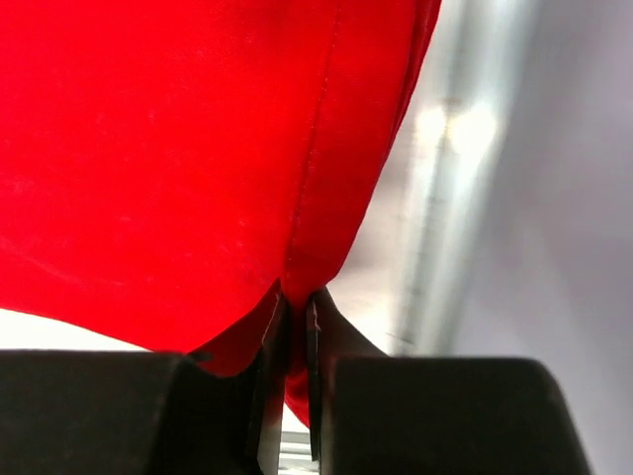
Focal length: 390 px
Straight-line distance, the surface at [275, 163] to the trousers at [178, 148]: 0.045 meters.
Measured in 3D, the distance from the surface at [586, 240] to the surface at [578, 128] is 0.059 meters.
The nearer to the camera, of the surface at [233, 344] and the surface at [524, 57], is the surface at [233, 344].
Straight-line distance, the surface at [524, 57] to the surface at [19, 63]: 0.207 meters.
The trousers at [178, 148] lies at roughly 0.174 meters from the camera.
